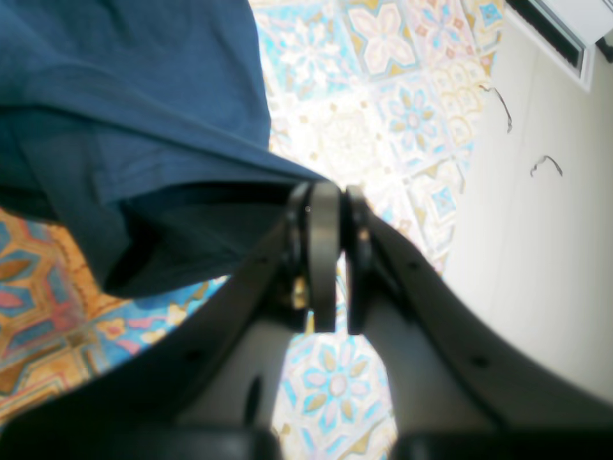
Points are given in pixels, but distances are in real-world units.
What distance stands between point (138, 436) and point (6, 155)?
225mm

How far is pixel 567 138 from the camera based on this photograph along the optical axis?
0.472 metres

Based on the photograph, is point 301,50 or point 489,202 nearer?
point 301,50

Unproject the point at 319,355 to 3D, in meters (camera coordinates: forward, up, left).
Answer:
(0.285, -0.102, -0.011)

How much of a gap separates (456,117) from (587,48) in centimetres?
35.7

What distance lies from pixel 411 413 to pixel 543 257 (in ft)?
1.451

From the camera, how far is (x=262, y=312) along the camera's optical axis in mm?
73

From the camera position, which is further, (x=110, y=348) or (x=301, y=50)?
(x=301, y=50)

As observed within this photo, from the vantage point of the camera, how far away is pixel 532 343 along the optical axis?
39.2 cm

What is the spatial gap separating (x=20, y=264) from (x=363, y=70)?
12.11 inches

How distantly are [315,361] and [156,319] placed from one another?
4.87 inches

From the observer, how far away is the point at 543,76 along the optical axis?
1.513 ft

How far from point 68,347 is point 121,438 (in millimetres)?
226

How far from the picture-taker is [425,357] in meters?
0.062

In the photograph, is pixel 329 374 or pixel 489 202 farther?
pixel 489 202

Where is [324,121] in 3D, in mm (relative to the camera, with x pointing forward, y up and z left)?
(313, 97, -16)

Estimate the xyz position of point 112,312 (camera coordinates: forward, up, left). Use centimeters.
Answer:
(23.3, -5.3, 12.3)

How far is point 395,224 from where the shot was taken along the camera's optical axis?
33.0cm

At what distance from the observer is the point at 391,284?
0.078m

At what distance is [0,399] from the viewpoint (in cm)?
20.7

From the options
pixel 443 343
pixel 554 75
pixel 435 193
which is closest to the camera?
pixel 443 343

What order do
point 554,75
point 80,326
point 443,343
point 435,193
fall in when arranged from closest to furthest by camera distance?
point 443,343
point 80,326
point 435,193
point 554,75

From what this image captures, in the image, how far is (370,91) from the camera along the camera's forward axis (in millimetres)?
338
